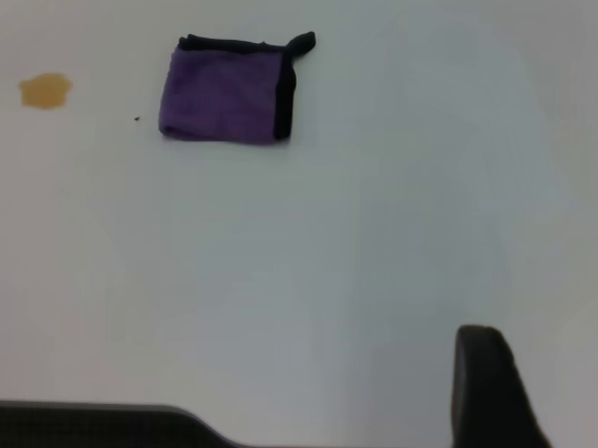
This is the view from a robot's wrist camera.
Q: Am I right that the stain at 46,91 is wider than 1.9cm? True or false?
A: true
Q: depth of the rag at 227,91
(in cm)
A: Looks like 58.2cm.
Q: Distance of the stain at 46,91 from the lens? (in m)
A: Close to 0.597m.
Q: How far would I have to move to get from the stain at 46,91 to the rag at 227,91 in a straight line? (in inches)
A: Just about 6.4in.
